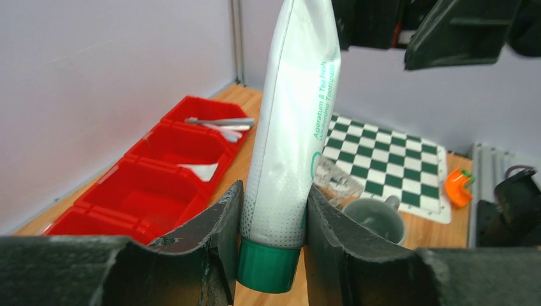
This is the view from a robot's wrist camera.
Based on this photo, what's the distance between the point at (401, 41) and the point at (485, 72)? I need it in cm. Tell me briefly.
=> Just about 53.3 cm.
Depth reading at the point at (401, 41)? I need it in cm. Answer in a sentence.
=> Its depth is about 22.9 cm.
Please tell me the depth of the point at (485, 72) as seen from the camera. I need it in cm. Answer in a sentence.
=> The point at (485, 72) sits about 60.8 cm away.
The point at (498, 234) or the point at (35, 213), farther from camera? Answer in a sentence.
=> The point at (35, 213), it's more distant.
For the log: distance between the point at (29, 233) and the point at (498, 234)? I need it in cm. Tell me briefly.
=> About 79.9 cm.
